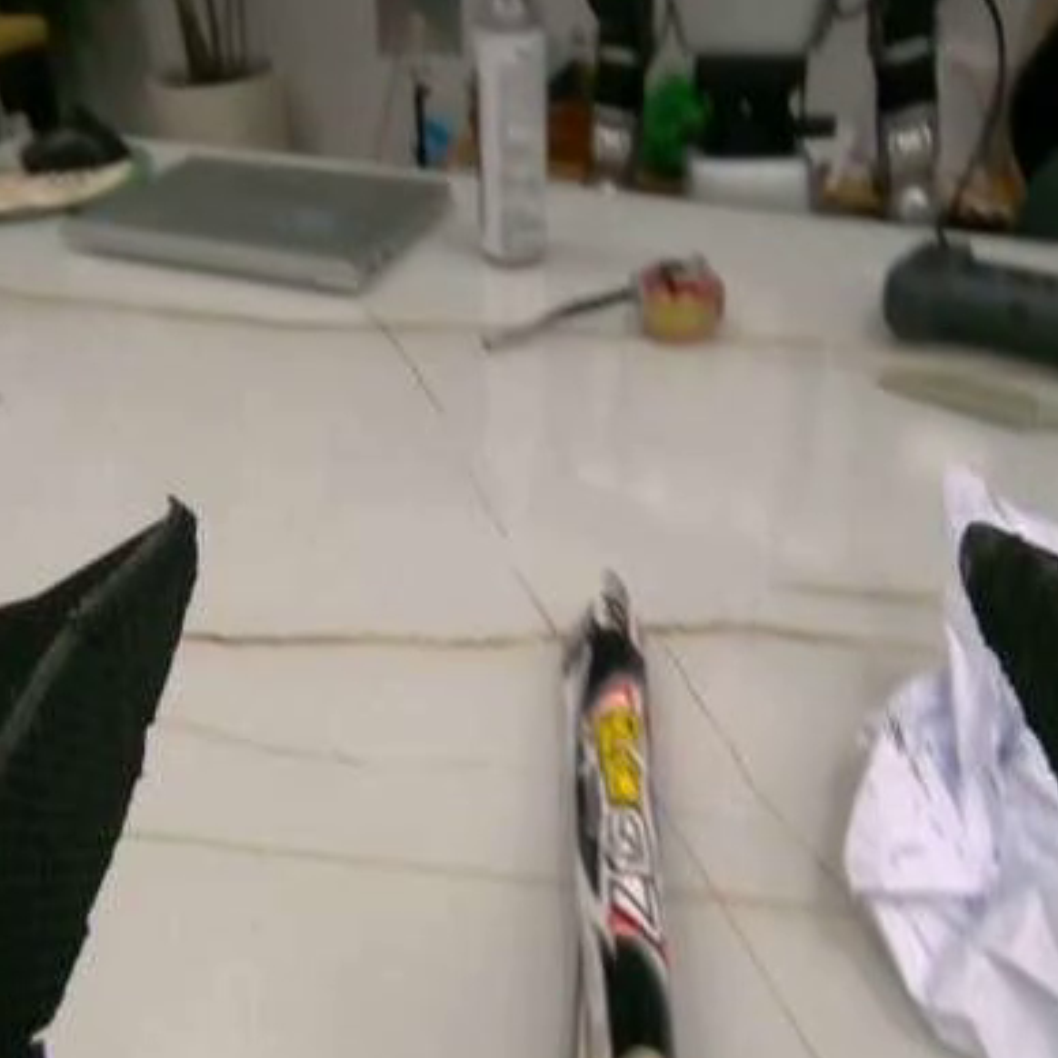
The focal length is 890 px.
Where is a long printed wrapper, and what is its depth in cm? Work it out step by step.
Position in the image: (617, 849)
Opposite edges: (570, 844), (657, 843)
Apparent size = sqrt((657 - 570)^2 + (844 - 843)^2) = 87 px
Real size: about 3.0 cm
Depth = focal length * real size / apparent size = 890 * 3.0 / 87 = 30.7 cm
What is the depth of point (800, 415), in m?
0.552
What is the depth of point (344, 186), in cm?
84.2
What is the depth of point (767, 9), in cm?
81.8
